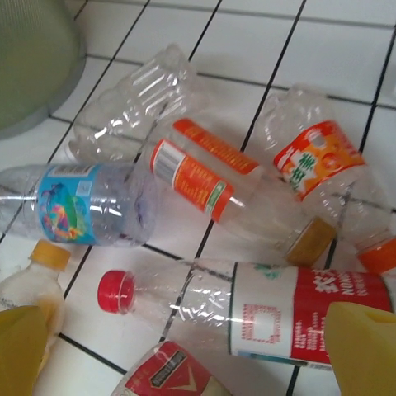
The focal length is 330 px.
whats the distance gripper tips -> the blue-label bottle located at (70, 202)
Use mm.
about 183 millimeters

